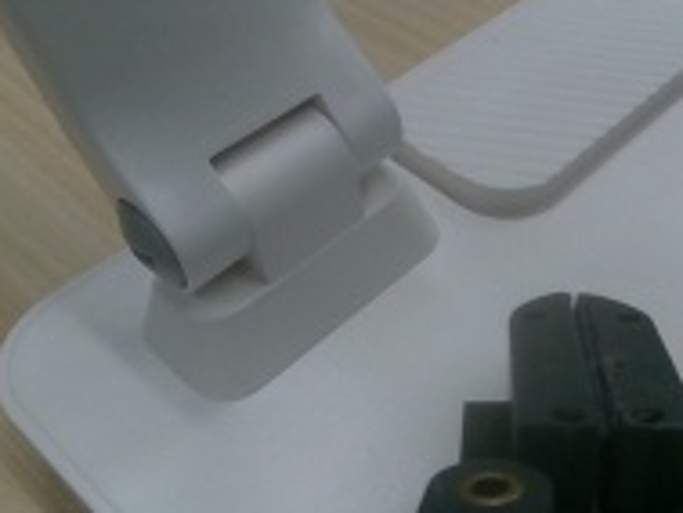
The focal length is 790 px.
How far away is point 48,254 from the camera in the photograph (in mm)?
166

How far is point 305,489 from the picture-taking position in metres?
0.11

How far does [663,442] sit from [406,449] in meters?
0.05

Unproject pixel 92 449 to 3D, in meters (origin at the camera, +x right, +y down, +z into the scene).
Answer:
(-0.033, 0.027, 0.115)

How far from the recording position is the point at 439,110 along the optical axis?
0.15 metres

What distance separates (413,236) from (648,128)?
55 millimetres

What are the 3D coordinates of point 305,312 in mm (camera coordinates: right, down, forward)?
(-5, 8, 116)

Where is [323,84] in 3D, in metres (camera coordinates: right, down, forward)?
(-0.002, -0.023, 0.108)

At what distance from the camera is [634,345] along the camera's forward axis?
0.08 metres

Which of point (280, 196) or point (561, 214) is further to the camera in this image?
point (561, 214)

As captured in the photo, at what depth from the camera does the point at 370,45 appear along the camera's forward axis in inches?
8.00

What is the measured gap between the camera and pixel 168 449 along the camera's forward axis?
11.3 centimetres

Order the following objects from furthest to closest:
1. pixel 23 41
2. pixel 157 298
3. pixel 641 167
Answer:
1. pixel 641 167
2. pixel 157 298
3. pixel 23 41

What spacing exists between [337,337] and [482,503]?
6.0 centimetres

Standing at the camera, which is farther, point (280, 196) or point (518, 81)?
point (518, 81)

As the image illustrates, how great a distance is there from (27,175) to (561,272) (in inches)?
4.61

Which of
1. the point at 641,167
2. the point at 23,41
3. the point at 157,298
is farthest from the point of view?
the point at 641,167

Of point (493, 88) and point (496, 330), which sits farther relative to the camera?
point (493, 88)

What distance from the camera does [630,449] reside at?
0.07 m

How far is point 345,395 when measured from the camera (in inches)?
4.49

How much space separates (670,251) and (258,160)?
0.07m

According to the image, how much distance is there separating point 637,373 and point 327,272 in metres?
0.05

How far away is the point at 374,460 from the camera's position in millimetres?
107
